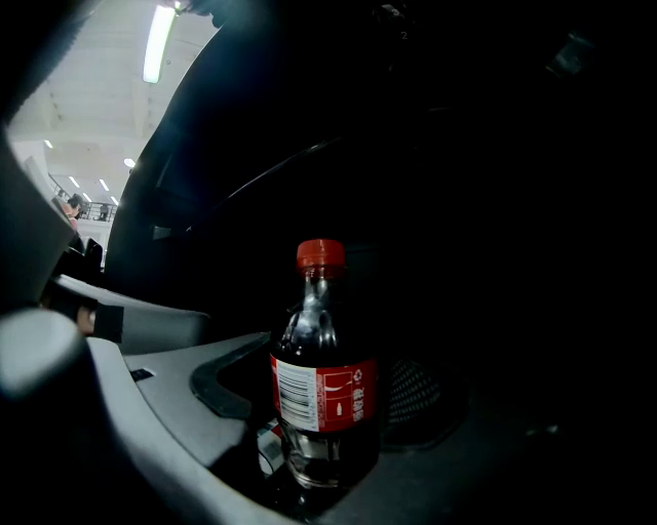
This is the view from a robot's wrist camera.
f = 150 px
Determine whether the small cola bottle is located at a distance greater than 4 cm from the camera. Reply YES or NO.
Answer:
YES
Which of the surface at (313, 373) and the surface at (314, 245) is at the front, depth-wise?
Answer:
surface at (313, 373)
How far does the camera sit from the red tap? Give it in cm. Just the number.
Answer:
not in the image
